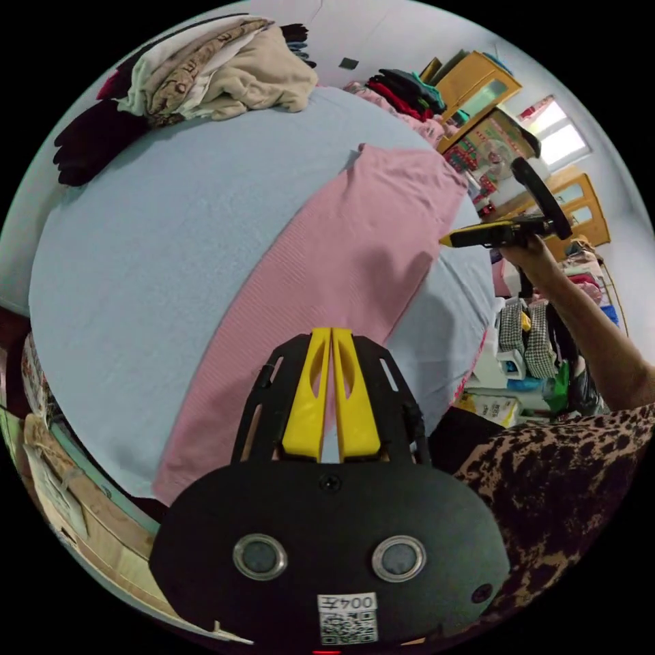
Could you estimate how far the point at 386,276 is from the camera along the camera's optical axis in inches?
12.04

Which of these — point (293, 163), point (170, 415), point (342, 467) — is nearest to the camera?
point (342, 467)

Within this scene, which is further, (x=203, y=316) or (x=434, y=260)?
(x=434, y=260)

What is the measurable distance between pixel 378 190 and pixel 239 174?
0.29 m

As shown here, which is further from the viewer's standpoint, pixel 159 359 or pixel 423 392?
pixel 423 392

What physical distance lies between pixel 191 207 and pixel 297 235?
0.19 metres

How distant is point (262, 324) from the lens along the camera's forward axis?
0.806 ft

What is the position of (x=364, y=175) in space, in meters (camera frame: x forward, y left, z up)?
(0.336, -0.077, 0.348)

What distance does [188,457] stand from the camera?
0.19 m

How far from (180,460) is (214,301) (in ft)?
0.76

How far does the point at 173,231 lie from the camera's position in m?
0.21

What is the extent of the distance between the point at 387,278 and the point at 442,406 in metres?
0.27

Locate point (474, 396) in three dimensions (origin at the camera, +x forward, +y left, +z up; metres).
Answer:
(1.401, -1.314, -0.574)

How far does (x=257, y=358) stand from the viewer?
24.0 cm

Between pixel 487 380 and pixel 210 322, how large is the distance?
177.8 cm

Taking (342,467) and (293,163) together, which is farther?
(293,163)

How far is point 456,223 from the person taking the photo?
1.451 feet

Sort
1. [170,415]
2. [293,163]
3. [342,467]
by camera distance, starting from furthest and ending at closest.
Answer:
[293,163] > [170,415] > [342,467]

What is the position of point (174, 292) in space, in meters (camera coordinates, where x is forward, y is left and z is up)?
(0.220, 0.222, 0.058)

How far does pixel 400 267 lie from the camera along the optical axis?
32.1cm

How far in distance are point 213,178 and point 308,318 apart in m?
0.32

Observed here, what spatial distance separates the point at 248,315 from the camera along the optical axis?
24.1cm

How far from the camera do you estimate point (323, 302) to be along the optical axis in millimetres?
265
